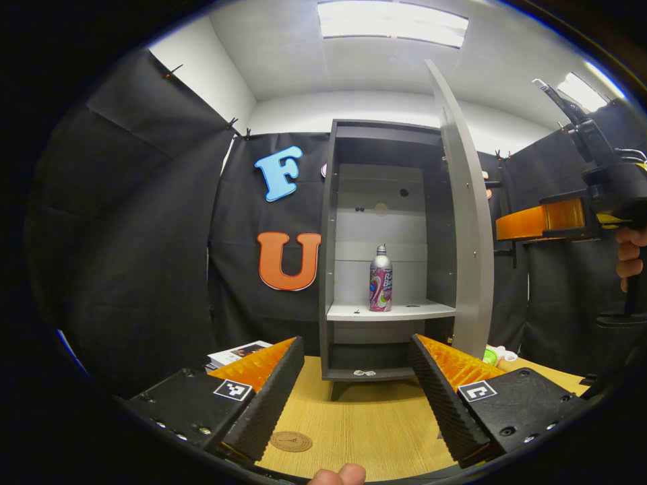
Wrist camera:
In this picture, how far from the camera is the spot at (192, 188) (cm)? Return JSON.
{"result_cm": 84.3}
In this picture, how far from the camera is the spot at (344, 93) (cm)? Return JSON.
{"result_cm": 159.9}
In this picture, how far from the camera is the spot at (440, 286) (cm)? Return JSON.
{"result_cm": 55.9}
